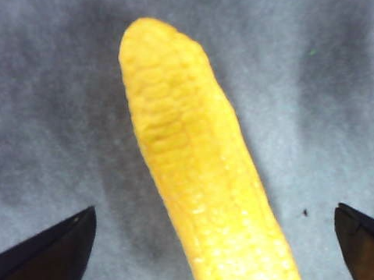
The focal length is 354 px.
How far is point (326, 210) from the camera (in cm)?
17.8
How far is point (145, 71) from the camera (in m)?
0.128
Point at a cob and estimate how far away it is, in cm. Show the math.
Pixel: (208, 184)
Endpoints: (161, 195), (251, 159)
Size in the image = √((251 - 161)² + (195 - 159)²) = 97 px
True size ≈ 3.8 cm
Distance = focal length × true size / size in the image = 354 × 3.8 / 97 = 13.9 cm
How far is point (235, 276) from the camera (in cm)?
13.6
